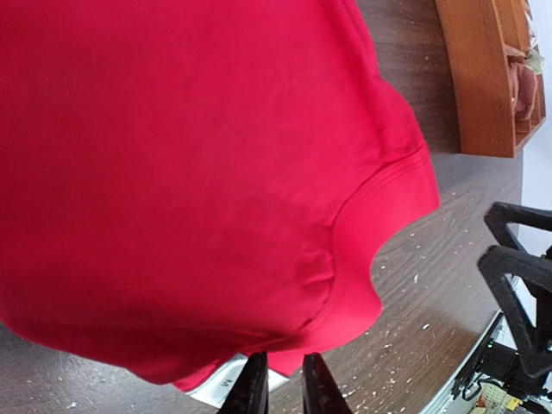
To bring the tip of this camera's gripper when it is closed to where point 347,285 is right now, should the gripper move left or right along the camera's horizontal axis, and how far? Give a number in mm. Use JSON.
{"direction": "right", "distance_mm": 30}

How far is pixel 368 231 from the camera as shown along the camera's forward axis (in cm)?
14.4

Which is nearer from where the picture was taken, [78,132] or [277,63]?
[78,132]

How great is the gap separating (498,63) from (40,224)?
277mm

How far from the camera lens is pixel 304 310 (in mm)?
128

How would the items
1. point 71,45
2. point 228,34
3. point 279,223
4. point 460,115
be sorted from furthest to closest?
point 460,115 → point 279,223 → point 228,34 → point 71,45

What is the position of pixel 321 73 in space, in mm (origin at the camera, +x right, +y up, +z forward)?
(16, 62, 115)

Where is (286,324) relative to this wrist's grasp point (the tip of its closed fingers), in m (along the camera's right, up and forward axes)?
(0.000, 0.003, 0.031)

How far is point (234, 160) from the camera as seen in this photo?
0.104m

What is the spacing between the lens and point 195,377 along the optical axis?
0.331 ft

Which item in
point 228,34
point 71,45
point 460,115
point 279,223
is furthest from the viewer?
point 460,115

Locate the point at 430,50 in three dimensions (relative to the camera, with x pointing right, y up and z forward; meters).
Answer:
(0.108, 0.122, 0.171)

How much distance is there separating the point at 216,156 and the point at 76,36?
0.219 feet

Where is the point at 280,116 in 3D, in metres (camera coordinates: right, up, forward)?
(-0.001, 0.039, 0.111)

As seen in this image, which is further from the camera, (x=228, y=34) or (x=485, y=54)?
(x=485, y=54)

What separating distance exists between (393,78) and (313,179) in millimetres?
88

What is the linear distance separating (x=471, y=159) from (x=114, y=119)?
276 mm

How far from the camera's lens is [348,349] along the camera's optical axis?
0.169 m

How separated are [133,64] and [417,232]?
0.191 metres

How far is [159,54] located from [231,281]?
0.286 feet

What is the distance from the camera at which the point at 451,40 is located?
0.177 meters

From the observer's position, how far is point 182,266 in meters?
0.099

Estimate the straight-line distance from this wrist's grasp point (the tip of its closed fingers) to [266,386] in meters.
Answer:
0.025

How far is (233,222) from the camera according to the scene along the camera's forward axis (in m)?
0.108

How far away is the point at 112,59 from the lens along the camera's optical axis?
0.073 meters

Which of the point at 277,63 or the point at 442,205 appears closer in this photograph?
the point at 277,63

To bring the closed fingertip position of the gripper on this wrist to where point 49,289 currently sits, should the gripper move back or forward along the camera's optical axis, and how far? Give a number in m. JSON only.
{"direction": "back", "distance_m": 0.022}
